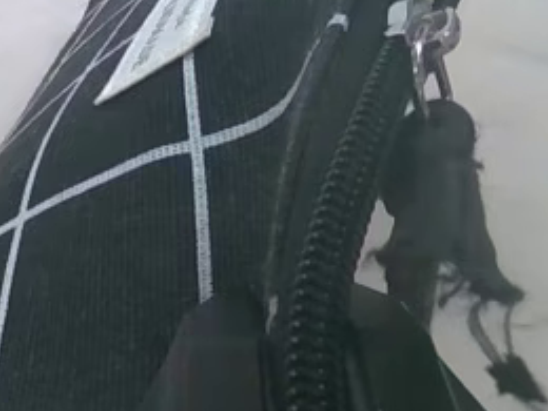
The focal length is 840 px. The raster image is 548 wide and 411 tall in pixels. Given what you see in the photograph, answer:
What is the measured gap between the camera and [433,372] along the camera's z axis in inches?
2.75

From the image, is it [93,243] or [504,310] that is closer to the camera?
[93,243]

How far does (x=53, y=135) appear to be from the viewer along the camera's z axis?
6.30 inches

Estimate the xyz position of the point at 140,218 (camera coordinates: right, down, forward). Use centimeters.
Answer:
(-2.0, 0.2, 12.6)

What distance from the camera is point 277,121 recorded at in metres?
0.118

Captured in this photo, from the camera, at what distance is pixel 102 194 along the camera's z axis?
0.135m

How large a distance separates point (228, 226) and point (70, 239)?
3.6 centimetres

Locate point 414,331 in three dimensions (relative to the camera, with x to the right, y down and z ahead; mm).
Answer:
(12, 11, 74)

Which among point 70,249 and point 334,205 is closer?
point 334,205

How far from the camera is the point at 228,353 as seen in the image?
0.234 feet

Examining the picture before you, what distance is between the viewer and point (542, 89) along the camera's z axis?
10.68 inches

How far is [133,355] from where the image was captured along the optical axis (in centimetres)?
11.2

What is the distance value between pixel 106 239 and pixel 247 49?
1.49 inches

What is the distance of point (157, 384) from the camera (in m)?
0.071

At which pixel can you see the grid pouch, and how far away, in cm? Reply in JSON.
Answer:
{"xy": [85, 268], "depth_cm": 12.8}

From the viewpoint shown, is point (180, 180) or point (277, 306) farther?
point (180, 180)
